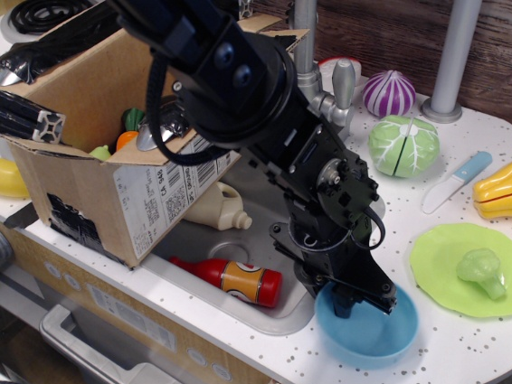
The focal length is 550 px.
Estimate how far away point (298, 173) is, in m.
0.256
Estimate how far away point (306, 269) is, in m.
0.397
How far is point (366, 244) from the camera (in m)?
0.379
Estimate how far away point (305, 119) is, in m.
0.248
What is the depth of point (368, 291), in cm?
36.1
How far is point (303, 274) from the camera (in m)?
0.395
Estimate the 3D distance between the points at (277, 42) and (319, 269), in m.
0.191
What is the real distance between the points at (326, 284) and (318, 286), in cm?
1.2
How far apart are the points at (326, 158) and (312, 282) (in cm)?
16.3
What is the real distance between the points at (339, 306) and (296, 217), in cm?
10.2
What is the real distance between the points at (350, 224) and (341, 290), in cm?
7.4
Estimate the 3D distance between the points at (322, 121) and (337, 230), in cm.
10.0
